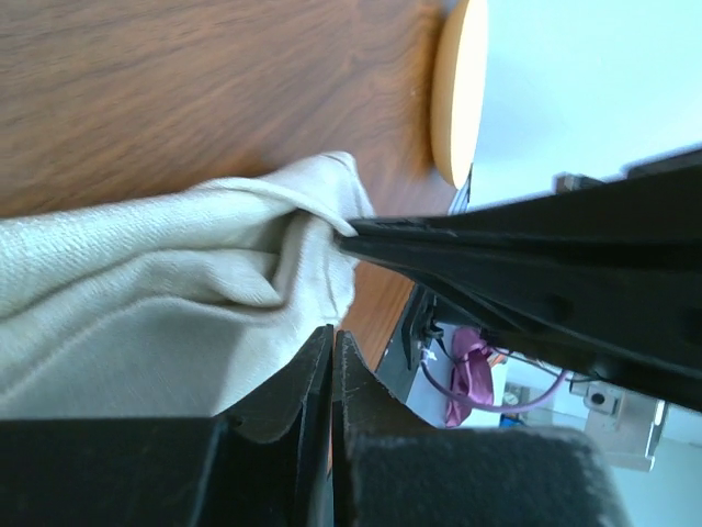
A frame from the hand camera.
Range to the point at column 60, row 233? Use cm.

around 8.7 cm

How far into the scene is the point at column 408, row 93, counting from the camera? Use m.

around 0.346 m

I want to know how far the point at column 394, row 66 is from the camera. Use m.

around 0.305 m

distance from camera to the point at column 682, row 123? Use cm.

around 57.3 cm

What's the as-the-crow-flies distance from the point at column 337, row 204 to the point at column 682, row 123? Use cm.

around 63.1 cm

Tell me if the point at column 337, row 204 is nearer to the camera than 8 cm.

no

